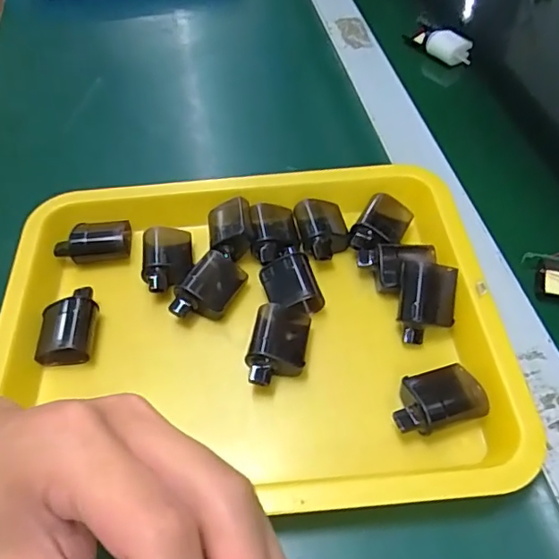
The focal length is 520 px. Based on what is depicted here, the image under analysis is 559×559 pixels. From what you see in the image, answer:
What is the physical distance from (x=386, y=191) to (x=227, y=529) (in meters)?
0.337

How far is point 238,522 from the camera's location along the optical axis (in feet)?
0.440

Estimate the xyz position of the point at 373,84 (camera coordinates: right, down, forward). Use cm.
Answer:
(11.5, -23.7, 64.6)

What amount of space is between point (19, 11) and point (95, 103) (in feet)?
0.813

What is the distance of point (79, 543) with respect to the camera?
0.149m

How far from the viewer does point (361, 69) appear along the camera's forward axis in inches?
24.80

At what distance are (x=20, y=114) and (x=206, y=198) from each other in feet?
0.895

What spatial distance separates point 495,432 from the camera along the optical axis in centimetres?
31.0

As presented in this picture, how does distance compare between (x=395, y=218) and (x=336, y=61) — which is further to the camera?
(x=336, y=61)

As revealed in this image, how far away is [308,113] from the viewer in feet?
2.052

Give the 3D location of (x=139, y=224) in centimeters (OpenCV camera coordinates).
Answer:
(-11.6, -4.5, 43.0)

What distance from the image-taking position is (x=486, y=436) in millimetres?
314

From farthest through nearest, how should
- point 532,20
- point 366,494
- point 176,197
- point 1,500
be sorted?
1. point 532,20
2. point 176,197
3. point 366,494
4. point 1,500

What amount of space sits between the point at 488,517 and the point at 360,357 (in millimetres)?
121

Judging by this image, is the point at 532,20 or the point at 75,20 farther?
the point at 532,20

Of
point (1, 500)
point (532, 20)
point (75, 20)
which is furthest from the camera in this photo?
point (532, 20)

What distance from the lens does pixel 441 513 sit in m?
0.296

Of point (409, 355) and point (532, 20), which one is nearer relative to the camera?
point (409, 355)

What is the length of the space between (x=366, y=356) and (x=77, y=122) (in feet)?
1.282

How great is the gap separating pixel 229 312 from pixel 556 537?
24.3cm

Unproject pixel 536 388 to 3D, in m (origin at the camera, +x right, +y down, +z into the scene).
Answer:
(0.168, 0.072, 0.340)

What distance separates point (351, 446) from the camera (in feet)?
1.059

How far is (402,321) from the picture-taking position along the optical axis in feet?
1.159
